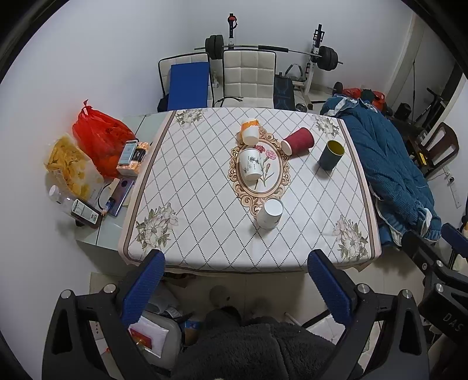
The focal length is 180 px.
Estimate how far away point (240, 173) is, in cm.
63.4
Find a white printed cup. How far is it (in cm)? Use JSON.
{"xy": [250, 164], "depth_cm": 57.6}
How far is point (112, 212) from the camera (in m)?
0.566
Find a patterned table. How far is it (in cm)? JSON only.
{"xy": [205, 205], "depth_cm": 58.2}
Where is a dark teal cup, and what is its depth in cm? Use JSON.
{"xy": [331, 155], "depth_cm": 55.7}
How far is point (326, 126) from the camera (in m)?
0.755
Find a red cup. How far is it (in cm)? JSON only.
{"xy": [298, 141], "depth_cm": 61.4}
